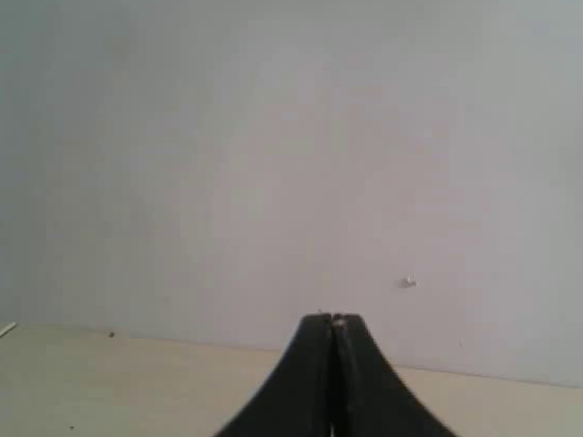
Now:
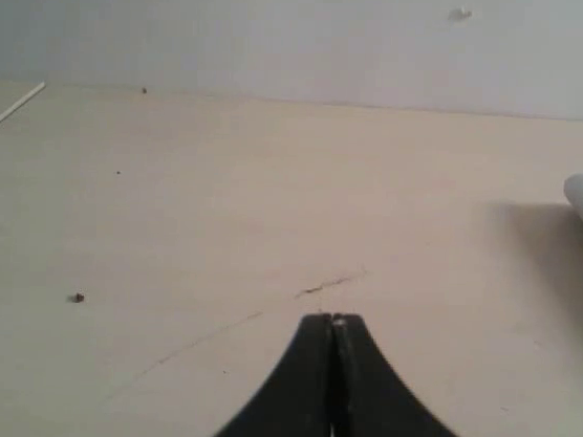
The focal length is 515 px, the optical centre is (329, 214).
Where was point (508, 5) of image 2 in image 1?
[446, 278]
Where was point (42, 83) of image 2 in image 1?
[13, 324]
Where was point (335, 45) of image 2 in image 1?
[297, 301]
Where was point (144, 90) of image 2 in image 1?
[111, 334]
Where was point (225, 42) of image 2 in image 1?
[198, 294]
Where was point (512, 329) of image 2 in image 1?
out of view
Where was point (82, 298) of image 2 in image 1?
out of view
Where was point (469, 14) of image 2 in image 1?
[414, 283]
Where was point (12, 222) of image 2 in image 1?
out of view
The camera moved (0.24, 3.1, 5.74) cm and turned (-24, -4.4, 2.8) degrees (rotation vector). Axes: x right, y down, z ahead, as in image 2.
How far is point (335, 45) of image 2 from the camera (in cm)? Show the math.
Match in image 1: (297, 301)
Lens distortion: small
Without the rotation = (297, 301) rotated by (24, 4.4, -2.8) degrees = (336, 82)
Disparity in y = 82 - 45 = 37 px
Pixels from centre = 82 - 214 = -132 px
Depth = (focal length · move down - pixels from centre · move ahead) / disparity = (515 · 3.1 - (-132) · 5.74) / 37 = (1596.5 - (-757.68)) / 37 = 2354.18 / 37 = 63.6 cm
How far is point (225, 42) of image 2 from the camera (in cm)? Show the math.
Match in image 1: (198, 294)
Lens distortion: small
Without the rotation = (198, 294) rotated by (24, 4.4, -2.8) degrees = (236, 80)
Disparity in y = 80 - 42 = 38 px
Pixels from centre = 80 - 214 = -134 px
Depth = (focal length · move down - pixels from centre · move ahead) / disparity = (515 · 3.1 - (-134) · 5.74) / 38 = (1596.5 - (-769.16)) / 38 = 2365.66 / 38 = 62.3 cm
